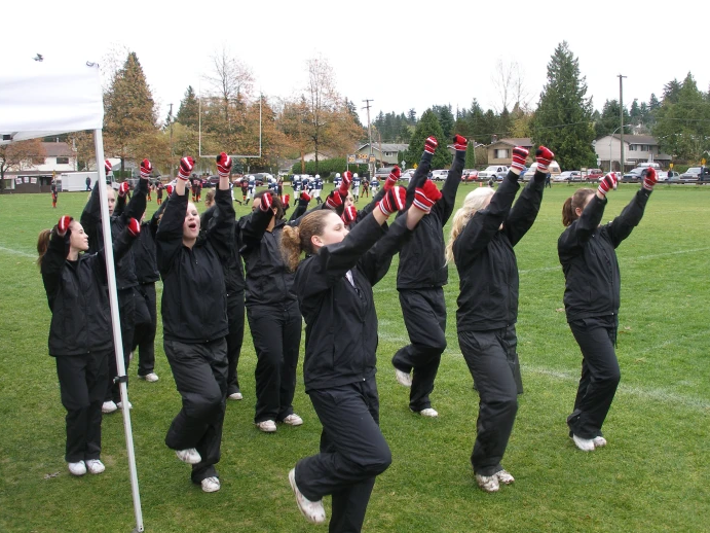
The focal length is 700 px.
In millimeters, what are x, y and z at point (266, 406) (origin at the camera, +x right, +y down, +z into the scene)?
(-797, 1265, 6307)

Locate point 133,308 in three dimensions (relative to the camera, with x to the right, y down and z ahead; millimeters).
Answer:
(-2267, 425, 7145)

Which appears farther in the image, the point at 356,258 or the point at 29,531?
the point at 29,531

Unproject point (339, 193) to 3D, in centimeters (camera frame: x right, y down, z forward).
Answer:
(-13, -61, 587)

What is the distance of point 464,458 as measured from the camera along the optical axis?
5.55 m

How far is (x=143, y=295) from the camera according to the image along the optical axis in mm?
7703

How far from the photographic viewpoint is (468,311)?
5.12 meters

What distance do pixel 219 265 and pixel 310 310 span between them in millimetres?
1528

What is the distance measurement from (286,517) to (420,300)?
99.8 inches

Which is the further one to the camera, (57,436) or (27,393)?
(27,393)

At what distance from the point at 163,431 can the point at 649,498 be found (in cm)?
404

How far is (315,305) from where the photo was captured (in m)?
4.01

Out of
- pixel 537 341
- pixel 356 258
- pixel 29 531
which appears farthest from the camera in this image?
pixel 537 341

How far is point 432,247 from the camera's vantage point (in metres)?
6.51

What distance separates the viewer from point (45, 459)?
5.77 m

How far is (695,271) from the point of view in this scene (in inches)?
553

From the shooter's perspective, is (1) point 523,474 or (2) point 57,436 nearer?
(1) point 523,474

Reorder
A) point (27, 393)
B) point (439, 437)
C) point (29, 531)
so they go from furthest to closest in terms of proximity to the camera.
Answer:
point (27, 393)
point (439, 437)
point (29, 531)

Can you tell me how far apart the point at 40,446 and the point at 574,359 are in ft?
18.7

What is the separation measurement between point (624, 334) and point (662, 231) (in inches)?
548

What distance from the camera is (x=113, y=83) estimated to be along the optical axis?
5584 cm

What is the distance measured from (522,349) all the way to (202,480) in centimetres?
475

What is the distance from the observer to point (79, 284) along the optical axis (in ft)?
18.1
